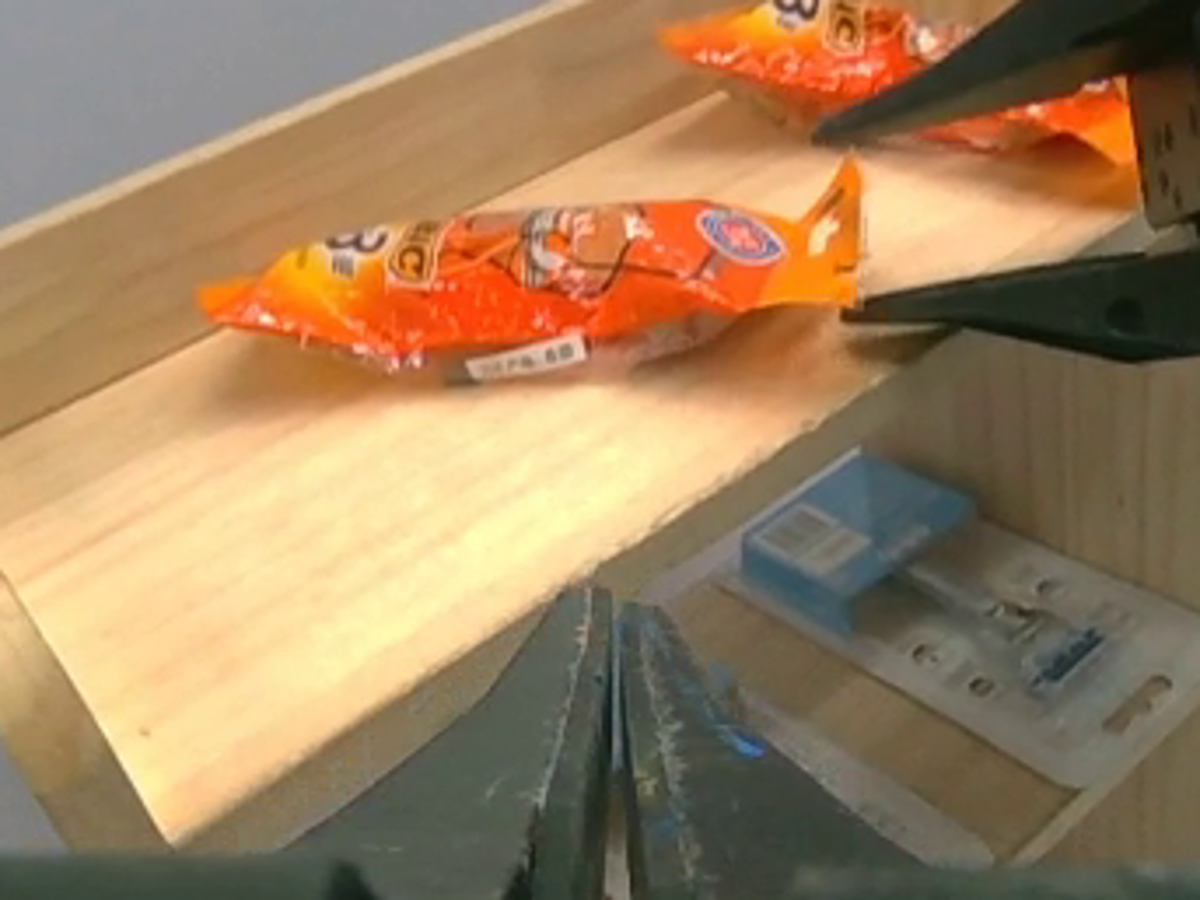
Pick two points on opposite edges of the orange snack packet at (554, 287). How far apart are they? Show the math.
Physical size ≈ 16.1 cm
Endpoints: (250, 331), (860, 244)
Apparent size = √((860 − 250)² + (331 − 244)²) = 616 px
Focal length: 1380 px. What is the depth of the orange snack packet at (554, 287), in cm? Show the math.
Depth = focal length × physical size ÷ apparent size = 1380 × 16.1 ÷ 616 = 36.1 cm
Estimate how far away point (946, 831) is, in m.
0.478
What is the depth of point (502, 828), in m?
0.085
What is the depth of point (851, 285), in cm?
32.9
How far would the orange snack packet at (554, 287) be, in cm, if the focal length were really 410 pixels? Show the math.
Depth = focal length × physical size ÷ apparent size = 410 × 16.1 ÷ 616 = 10.7 cm
